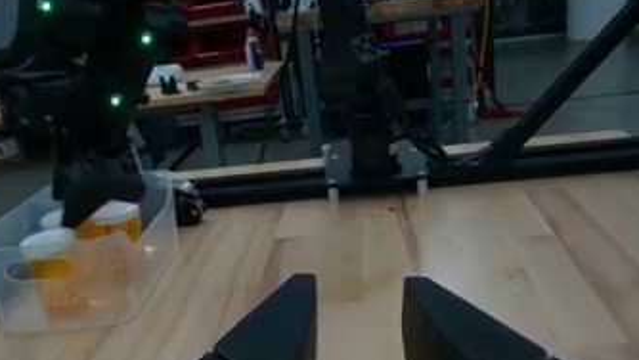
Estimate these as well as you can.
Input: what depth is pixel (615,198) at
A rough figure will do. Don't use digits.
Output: sixty-six centimetres
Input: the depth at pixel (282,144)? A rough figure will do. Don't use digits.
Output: three hundred seventy-two centimetres
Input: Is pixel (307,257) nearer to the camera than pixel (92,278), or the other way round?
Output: pixel (92,278)
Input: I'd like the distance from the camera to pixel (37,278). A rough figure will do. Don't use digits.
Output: fifty centimetres
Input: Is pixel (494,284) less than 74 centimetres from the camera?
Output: yes
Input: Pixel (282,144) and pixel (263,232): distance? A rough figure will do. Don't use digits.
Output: three hundred seven centimetres
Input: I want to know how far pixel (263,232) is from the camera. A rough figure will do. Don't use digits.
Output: sixty-seven centimetres
